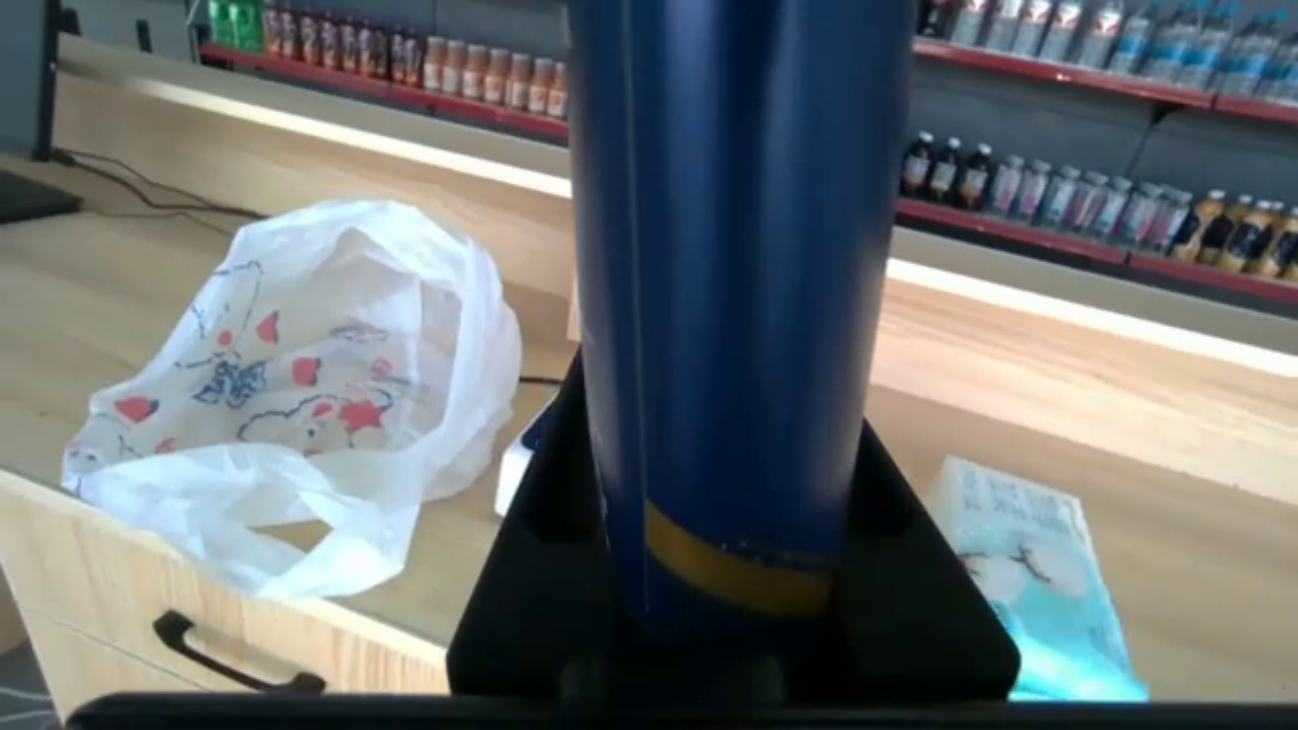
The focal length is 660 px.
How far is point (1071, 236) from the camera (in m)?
1.964
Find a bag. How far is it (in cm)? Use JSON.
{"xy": [313, 408], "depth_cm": 51.7}
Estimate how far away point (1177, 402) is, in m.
0.641
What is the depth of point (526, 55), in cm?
225.0
